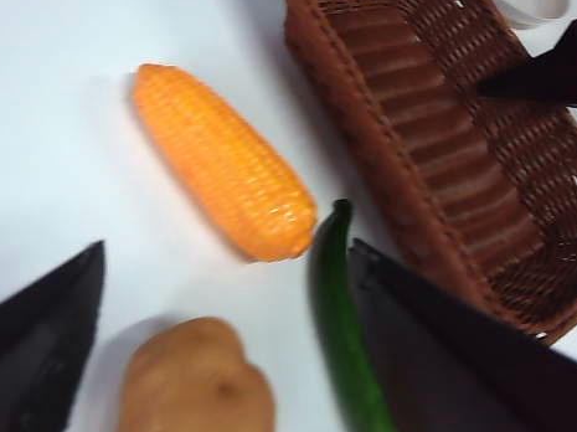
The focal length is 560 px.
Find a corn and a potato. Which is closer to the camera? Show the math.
Corn: pixel (247, 189), depth ≈ 29.1 cm
Potato: pixel (191, 390), depth ≈ 21.4 cm
Compare the depths: 21.4 < 29.1
Answer: potato
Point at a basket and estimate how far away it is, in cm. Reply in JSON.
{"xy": [493, 189], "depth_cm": 41.0}
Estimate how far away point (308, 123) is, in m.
0.399
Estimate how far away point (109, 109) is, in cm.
33.6
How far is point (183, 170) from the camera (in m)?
0.311
